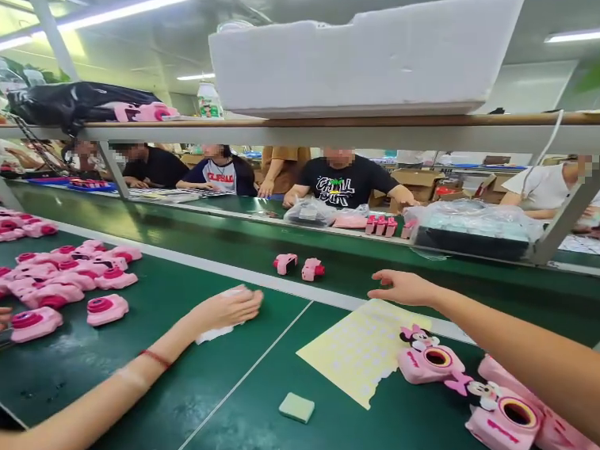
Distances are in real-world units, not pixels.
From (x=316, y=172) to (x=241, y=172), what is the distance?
0.663 meters

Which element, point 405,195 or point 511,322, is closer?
point 511,322

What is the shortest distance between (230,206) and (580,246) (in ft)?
6.652

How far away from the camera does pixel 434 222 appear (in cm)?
82.3

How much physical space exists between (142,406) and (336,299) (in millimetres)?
382

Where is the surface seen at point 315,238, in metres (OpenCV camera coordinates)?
(0.070, 0.075, 1.032)

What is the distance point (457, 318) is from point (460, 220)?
2.168 feet

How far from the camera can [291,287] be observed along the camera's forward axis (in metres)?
0.605

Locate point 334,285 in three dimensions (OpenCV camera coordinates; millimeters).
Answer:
(216, 495, 1470)

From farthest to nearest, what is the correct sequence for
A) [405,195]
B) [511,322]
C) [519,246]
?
[405,195] → [519,246] → [511,322]

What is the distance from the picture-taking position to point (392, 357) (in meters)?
0.376

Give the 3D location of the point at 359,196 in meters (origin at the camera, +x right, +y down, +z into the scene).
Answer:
(0.372, -0.228, 1.528)

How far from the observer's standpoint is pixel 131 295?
0.631 metres

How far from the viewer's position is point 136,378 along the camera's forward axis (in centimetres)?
33.0

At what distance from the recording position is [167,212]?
5.266ft

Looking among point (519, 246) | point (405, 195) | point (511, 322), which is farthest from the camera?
point (405, 195)

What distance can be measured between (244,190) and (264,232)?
928 millimetres

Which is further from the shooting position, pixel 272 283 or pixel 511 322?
pixel 272 283

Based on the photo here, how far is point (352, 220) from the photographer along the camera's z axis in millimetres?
1042

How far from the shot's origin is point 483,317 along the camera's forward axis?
0.831ft

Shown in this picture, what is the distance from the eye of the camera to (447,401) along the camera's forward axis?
0.295 metres

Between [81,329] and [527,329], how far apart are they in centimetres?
73.6
